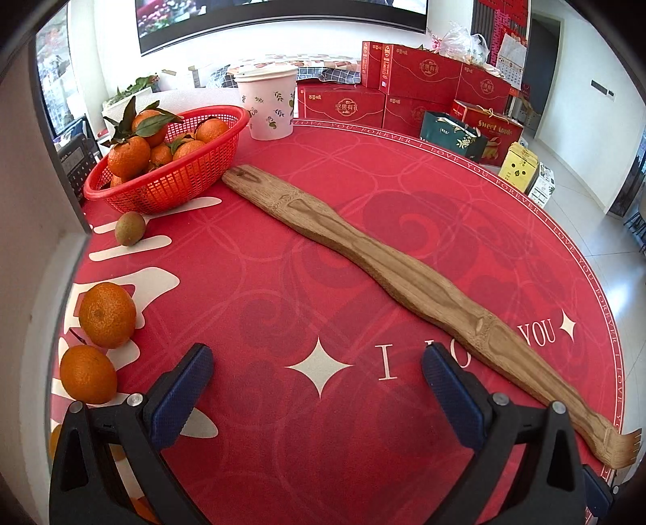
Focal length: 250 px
- depth check: the spot at pixel (217, 452) beyond the long wooden back scratcher located at (404, 278)?
= No.
- How far into the scene is the spot at pixel (363, 245), counting from the camera? (in metres) No need to be exact.
= 0.14
- Camera-wise, the floral paper cup or the spot at pixel (517, 298), which is closer?
= spot at pixel (517, 298)
- Report the depth value at the red table located at (263, 290). (in metres) No need to be exact.
= 0.14
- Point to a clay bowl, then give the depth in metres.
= No clay bowl visible.
